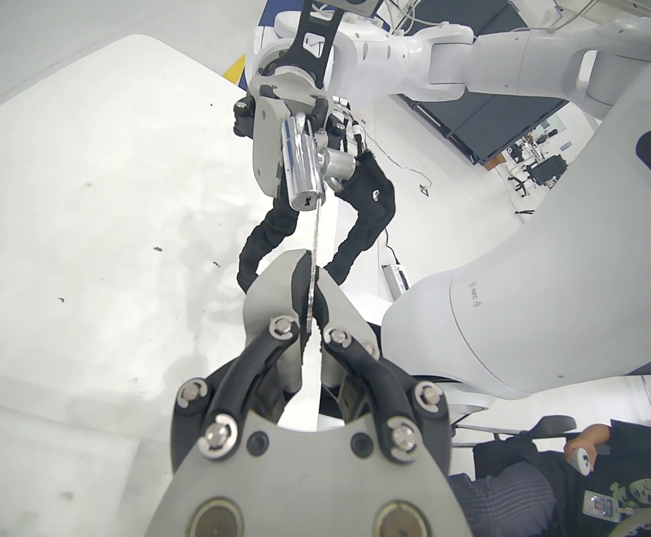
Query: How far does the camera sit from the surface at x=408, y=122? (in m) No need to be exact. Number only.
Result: 3.25
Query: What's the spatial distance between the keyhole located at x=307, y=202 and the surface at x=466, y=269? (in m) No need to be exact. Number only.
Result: 0.35
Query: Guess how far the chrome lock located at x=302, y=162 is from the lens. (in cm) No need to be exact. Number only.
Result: 12
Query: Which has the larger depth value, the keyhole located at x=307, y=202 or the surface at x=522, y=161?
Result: surface at x=522, y=161
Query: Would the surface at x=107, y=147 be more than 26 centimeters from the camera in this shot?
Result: yes
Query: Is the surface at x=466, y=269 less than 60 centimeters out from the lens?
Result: yes
